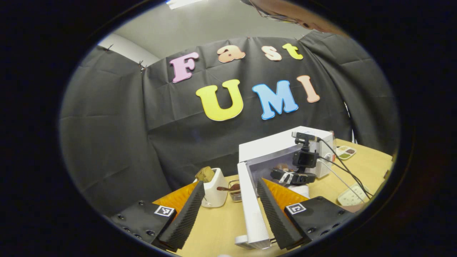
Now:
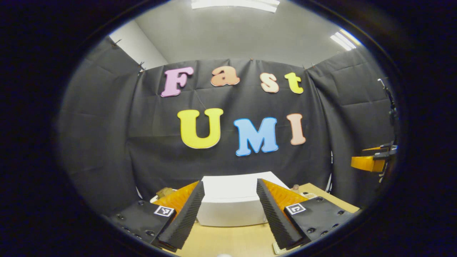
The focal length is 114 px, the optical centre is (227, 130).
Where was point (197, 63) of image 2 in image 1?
[199, 48]
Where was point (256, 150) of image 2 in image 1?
[279, 112]
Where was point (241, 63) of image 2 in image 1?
[241, 41]
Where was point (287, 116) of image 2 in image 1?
[297, 78]
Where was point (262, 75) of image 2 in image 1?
[263, 48]
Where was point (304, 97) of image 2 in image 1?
[305, 62]
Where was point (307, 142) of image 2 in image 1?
[322, 99]
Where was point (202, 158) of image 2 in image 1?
[230, 129]
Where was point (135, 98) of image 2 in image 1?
[146, 90]
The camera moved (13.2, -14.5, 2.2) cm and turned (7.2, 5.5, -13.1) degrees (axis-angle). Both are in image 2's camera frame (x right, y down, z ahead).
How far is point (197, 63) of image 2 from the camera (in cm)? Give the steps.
Same point in image 1: (199, 48)
Lens distortion: too large to triangulate
Depth by eye ≈ 96.2 cm
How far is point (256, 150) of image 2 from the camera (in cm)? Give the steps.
Same point in image 1: (279, 112)
Lens distortion: too large to triangulate
Depth by eye ≈ 85.6 cm
